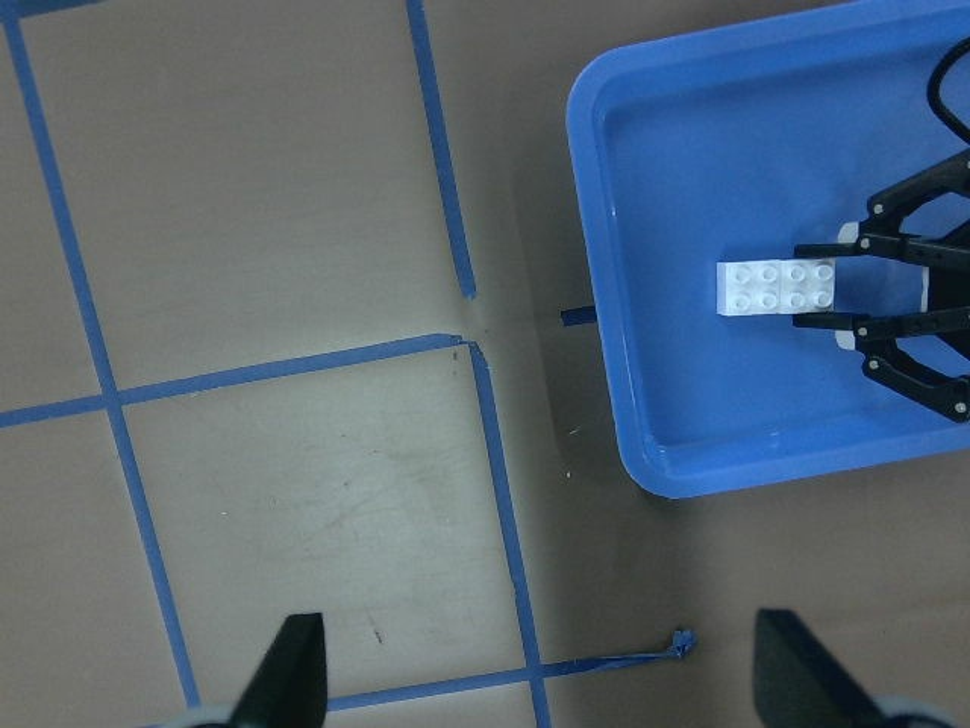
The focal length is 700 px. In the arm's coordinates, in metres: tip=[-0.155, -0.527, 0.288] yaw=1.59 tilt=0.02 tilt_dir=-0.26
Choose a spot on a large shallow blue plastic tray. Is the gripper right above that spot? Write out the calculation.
Large shallow blue plastic tray: at (732, 143)
Where the gripper would land: (513, 397)
Gap right in the image: about 0.134 m
Gap up in the image: about 0.155 m
Image right, in the arm's axes = (cos(yaw), sin(yaw)) = (cos(1.59), sin(1.59)) = (-0.019, 1.000)
Image up, in the arm's axes = (-sin(yaw), cos(yaw)) = (-1.000, -0.019)
Move = gap right * image right + gap up * image up = 0.134 * (-0.019, 1.000) + 0.155 * (-1.000, -0.019) = (-0.158, 0.131) m
Target = tip + move = (-0.155, -0.527) + (-0.158, 0.131) = (-0.313, -0.396) m
Distance to move = sqrt((-0.158)^2 + 0.131^2) = 0.205 m
Lined up (within 0.02 m)? 0.205 >= 0.02, so no
